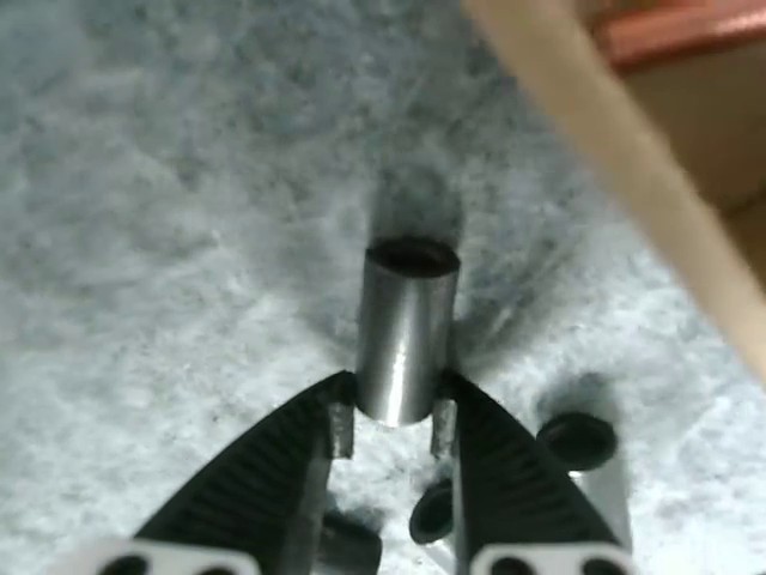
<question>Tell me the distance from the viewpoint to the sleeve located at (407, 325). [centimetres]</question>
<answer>9.8 cm.</answer>
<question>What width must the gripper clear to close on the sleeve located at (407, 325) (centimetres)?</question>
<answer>Roughly 1.8 cm.</answer>
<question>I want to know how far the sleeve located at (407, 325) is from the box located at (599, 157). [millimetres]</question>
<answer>~54 mm</answer>
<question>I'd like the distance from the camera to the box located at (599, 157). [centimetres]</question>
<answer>Depth: 5.0 cm.</answer>
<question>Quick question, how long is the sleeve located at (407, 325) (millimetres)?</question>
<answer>38 mm or so.</answer>
